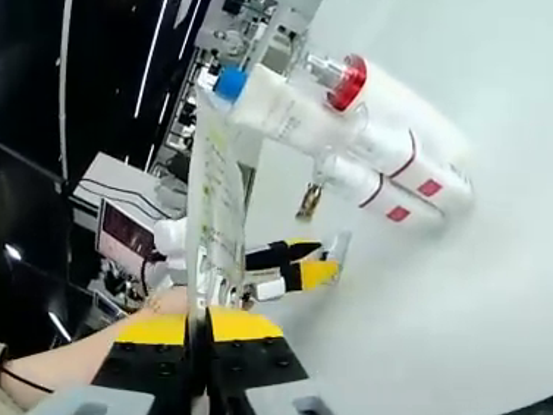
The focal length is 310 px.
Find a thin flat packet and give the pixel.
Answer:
(216, 204)

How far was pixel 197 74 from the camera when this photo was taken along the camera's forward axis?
5030 millimetres

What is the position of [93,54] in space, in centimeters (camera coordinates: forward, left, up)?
(271.2, 200.0, 172.2)

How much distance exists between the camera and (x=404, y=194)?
0.679ft

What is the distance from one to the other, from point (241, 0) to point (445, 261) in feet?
16.088

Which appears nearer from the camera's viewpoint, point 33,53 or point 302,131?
point 302,131

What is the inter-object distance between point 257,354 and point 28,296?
167.08 inches

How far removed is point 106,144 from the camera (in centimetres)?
417.5

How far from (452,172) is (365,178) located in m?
0.067

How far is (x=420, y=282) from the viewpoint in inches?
9.07

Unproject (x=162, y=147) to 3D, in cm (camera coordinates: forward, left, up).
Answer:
(527.0, 206.7, 109.2)

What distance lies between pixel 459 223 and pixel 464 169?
0.047 metres

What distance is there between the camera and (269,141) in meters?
0.956

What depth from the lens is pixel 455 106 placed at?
0.817 ft

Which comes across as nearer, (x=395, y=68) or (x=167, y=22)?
(x=395, y=68)

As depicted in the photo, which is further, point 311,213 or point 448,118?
point 311,213

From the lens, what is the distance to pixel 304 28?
2051 mm

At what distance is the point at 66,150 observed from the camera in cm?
320.2
